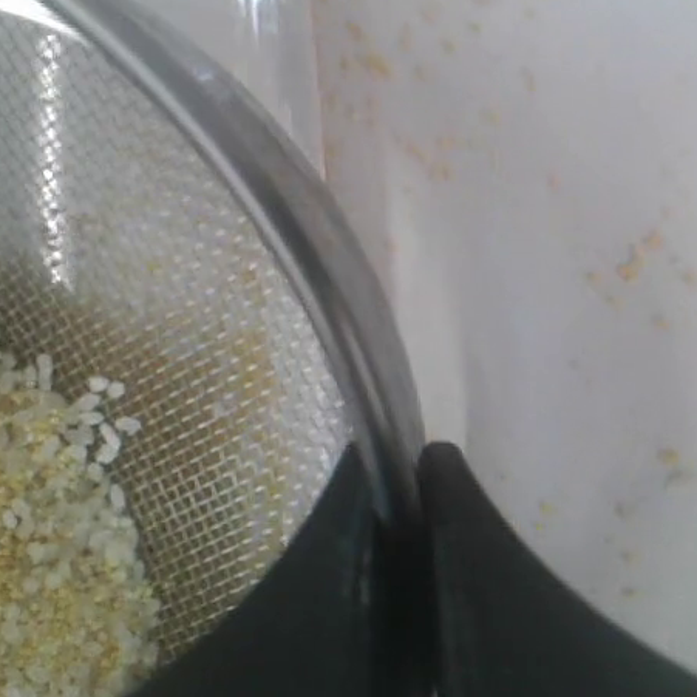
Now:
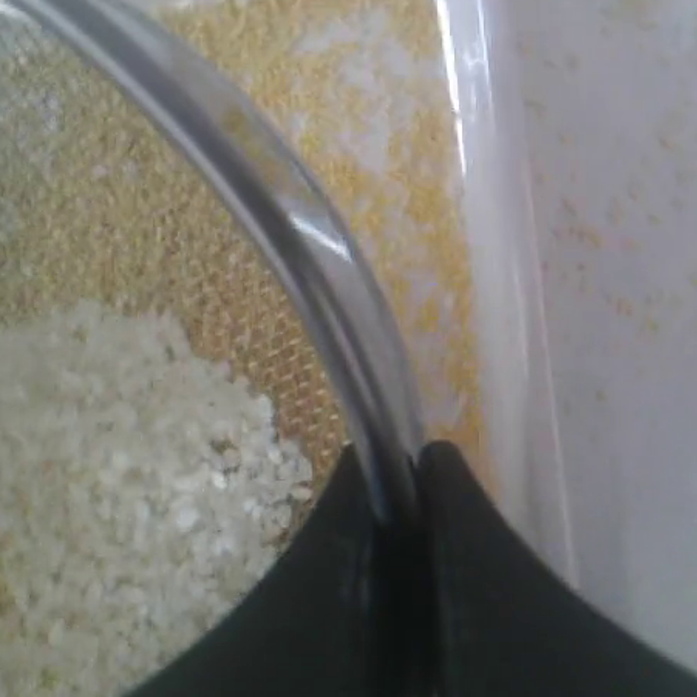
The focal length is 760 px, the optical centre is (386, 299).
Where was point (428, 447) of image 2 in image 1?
on the gripper
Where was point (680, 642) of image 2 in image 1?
hidden
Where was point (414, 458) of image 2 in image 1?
on the gripper
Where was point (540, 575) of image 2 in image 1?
on the gripper
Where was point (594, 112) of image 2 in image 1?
out of view
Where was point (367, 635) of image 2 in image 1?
on the gripper
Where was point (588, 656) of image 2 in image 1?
on the gripper
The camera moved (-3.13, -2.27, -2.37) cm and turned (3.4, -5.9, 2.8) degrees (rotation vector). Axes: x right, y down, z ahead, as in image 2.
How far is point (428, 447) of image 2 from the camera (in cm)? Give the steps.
Same point in image 1: it moves with the camera, so can't triangulate
Depth by eye ≈ 11.3 cm
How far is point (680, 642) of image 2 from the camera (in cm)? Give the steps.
Same point in image 1: hidden, so can't triangulate
Depth by eye ≈ 17.8 cm
